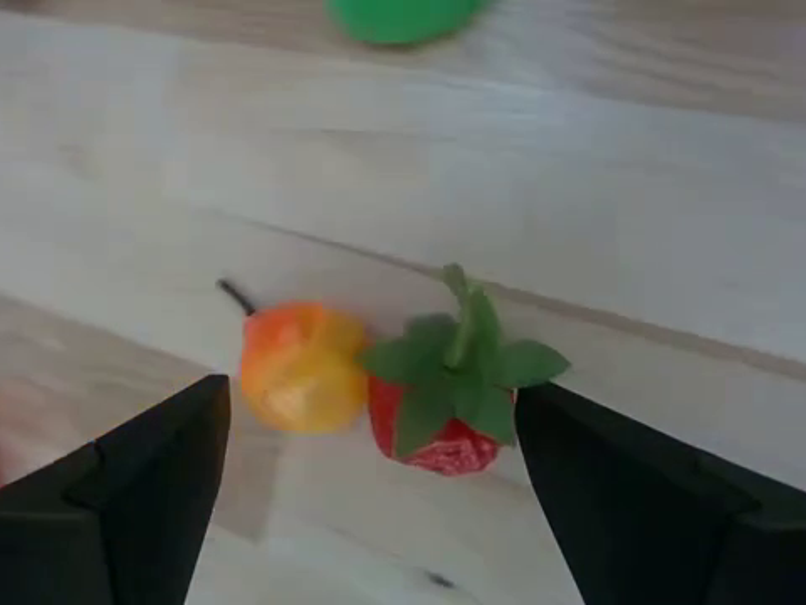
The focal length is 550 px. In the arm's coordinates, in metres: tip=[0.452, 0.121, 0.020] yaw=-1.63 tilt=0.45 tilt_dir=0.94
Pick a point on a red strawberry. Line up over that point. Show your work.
Red strawberry: at (445, 412)
Where the gripper would land: (393, 380)
Error right in the picture ≈ 0.012 m
Error up in the picture ≈ -0.005 m
Picture right, in the arm's axes = (cos(yaw), sin(yaw)) = (cos(-1.63), sin(-1.63)) = (-0.059, -0.998)
Picture up, in the arm's axes = (-sin(yaw), cos(yaw)) = (0.998, -0.059)
Move = error right × picture right + error up × picture up = 0.012 × (-0.059, -0.998) + (-0.005) × (0.998, -0.059) = (-0.006, -0.012) m
Target = tip + move = (0.452, 0.121) + (-0.006, -0.012) = (0.446, 0.109) m
Length of the move = √((-0.006)² + (-0.012)²) = 0.013 m
Lined up to begin with (within 0.02 m)? 0.013 < 0.02, so yes
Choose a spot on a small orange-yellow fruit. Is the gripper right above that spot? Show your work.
Small orange-yellow fruit: at (303, 365)
Where the gripper would land: (393, 380)
Error right in the picture ≈ -0.020 m
Error up in the picture ≈ 0.003 m
Picture right, in the arm's axes = (cos(yaw), sin(yaw)) = (cos(-1.63), sin(-1.63)) = (-0.059, -0.998)
Picture up, in the arm's axes = (-sin(yaw), cos(yaw)) = (0.998, -0.059)
Move = error right × picture right + error up × picture up = -0.020 × (-0.059, -0.998) + 0.003 × (0.998, -0.059) = (0.004, 0.020) m
Target = tip + move = (0.452, 0.121) + (0.004, 0.020) = (0.456, 0.141) m
Length of the move = √(0.004² + 0.020²) = 0.02040 m
Lined up (within 0.02 m)? 0.02040 ≥ 0.02, so no
